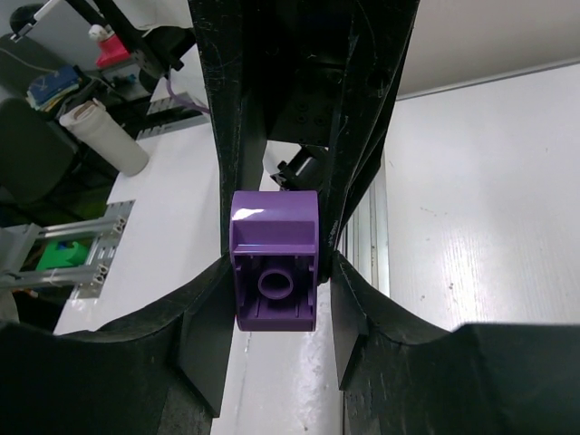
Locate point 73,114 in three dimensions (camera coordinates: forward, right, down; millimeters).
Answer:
(774, -493, -221)

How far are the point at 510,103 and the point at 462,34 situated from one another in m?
0.157

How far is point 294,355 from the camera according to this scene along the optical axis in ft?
1.676

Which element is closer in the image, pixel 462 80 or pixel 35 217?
pixel 462 80

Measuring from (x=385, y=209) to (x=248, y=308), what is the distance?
482 millimetres

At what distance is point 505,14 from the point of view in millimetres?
611

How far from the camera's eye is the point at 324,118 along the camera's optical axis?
0.181m

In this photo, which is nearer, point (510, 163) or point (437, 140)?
point (510, 163)

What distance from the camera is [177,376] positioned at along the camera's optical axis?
2.56 inches

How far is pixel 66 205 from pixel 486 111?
2.468 meters

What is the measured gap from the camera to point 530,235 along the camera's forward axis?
0.486m

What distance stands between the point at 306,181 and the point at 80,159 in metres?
2.027

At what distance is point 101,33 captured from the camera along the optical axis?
3.876ft

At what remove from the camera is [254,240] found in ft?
0.429

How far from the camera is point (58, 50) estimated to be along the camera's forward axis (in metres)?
2.255

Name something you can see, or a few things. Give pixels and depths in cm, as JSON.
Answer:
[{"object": "purple lego", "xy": [273, 237], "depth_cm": 13.1}]

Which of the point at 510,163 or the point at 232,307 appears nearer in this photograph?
the point at 232,307

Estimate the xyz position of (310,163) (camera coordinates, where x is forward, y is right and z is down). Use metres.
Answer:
(0.507, 0.018, -0.073)
